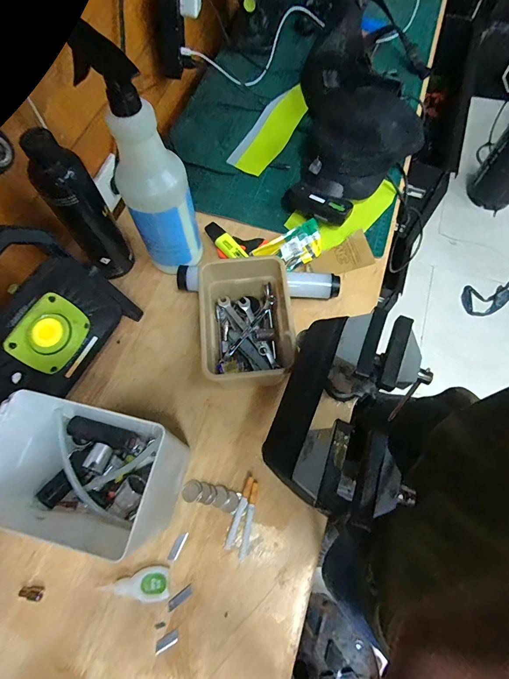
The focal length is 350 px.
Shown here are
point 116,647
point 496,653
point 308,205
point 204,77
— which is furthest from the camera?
point 204,77

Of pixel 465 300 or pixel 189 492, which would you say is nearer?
pixel 189 492

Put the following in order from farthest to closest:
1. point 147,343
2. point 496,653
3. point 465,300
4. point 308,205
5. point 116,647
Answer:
1. point 465,300
2. point 308,205
3. point 147,343
4. point 116,647
5. point 496,653

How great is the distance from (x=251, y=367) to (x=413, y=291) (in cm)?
125.9

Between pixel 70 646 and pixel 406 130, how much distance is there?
2.843 ft

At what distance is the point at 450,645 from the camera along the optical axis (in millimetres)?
129

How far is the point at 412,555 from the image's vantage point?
1.062 feet

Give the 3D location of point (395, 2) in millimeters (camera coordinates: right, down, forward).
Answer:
(335, -799, 833)

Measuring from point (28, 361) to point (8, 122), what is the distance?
30.0 cm

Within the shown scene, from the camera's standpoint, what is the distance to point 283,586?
1.321 feet

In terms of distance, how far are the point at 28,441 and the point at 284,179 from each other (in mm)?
560

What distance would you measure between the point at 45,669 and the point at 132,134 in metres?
0.590

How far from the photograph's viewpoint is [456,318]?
4.874ft

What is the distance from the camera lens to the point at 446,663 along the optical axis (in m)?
0.128

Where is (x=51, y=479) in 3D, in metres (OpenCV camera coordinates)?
(-0.230, 0.159, 0.398)

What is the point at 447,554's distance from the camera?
0.926 ft

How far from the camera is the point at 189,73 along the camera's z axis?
26.04 inches

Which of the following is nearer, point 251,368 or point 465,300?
point 251,368

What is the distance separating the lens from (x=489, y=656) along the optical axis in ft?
0.403

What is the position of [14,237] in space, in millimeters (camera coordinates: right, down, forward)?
(-257, -110, 376)

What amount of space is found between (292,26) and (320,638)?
1.570 meters

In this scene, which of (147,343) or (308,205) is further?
(308,205)

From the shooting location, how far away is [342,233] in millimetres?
585
